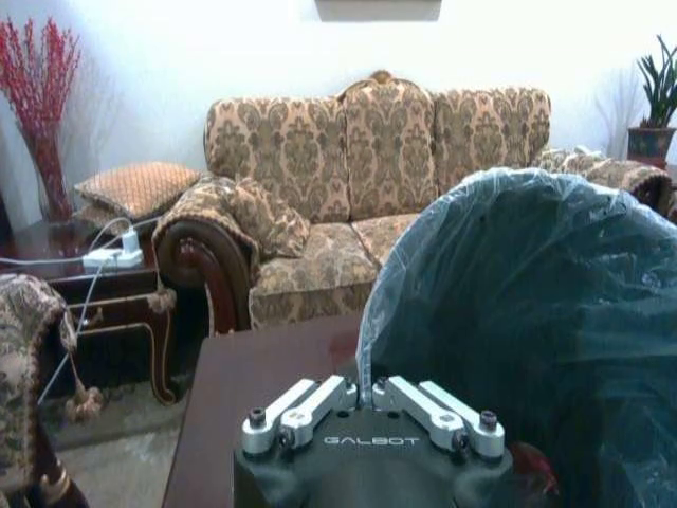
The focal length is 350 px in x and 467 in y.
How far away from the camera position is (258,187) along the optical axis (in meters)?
1.63

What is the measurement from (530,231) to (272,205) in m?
1.40

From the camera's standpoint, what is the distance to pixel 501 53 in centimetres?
230.5

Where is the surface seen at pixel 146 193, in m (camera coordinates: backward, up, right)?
(-1.585, 0.224, -0.914)

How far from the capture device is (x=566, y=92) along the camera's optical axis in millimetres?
2464

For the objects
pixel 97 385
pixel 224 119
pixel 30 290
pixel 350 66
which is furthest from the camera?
pixel 350 66

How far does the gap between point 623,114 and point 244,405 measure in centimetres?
317.5

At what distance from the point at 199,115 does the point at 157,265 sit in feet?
3.24

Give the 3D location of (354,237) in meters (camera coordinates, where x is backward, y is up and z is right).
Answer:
(-1.732, 0.076, 0.057)

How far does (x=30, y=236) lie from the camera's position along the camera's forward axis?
5.464 feet

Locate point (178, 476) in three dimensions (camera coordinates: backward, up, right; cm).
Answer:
(-59.0, -28.4, -28.6)

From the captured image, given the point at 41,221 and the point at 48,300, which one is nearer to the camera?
the point at 48,300

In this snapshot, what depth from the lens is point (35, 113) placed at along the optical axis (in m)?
1.70

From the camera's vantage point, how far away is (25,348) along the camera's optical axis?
776 mm

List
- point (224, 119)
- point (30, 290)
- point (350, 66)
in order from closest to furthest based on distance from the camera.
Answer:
point (30, 290) → point (224, 119) → point (350, 66)

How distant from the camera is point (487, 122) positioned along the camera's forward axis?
6.670 ft

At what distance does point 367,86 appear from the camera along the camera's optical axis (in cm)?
201.8

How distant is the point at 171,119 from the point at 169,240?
3.244 feet

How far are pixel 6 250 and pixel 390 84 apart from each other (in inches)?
77.82

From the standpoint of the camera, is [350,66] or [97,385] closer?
[97,385]

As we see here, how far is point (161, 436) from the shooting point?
54.89 inches

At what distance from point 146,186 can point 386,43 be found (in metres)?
1.51

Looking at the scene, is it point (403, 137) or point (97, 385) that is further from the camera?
point (403, 137)
